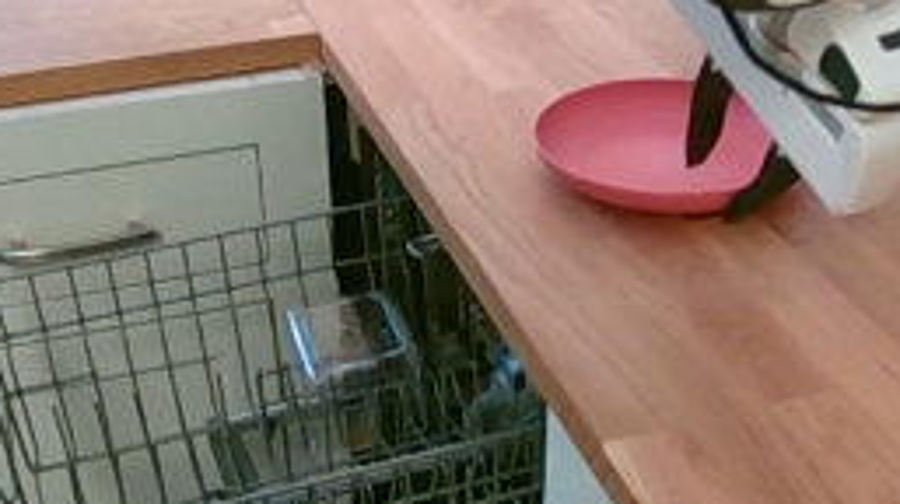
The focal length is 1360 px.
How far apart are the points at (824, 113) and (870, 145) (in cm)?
4.4
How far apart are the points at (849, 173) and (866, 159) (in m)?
0.017
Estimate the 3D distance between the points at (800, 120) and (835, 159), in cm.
3.4
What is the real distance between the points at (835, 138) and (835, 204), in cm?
3.9
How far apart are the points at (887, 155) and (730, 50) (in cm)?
13.0
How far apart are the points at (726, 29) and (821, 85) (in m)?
0.099
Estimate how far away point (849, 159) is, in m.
0.755
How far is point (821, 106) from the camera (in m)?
0.775
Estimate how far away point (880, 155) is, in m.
0.749
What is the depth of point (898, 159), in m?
0.760
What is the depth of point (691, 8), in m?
0.854
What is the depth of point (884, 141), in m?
0.744
